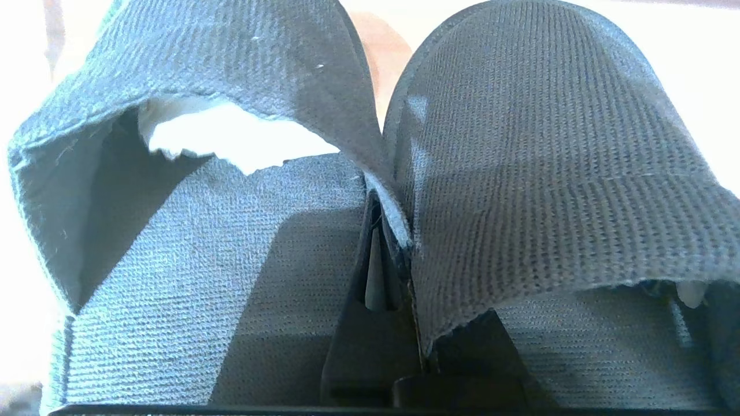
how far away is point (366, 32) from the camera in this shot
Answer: about 359 mm
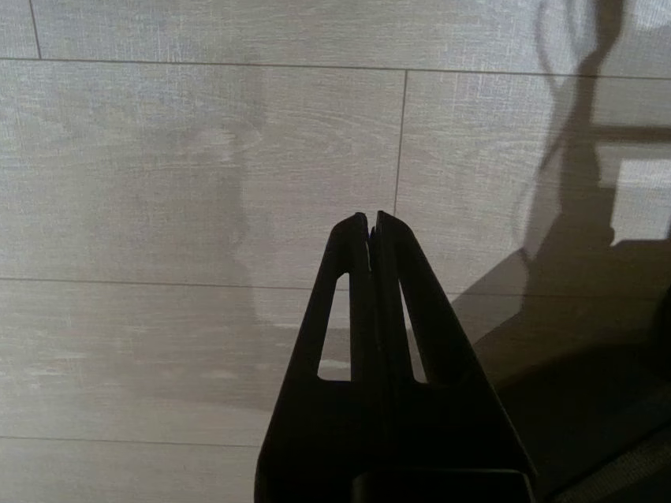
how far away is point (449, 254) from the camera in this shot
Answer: about 465 mm
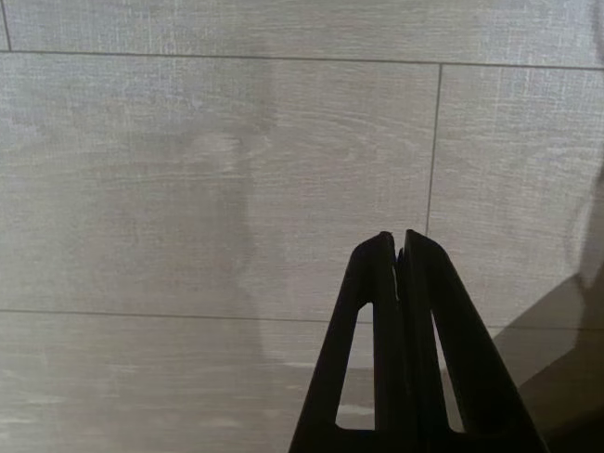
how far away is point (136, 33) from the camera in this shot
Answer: about 418 mm
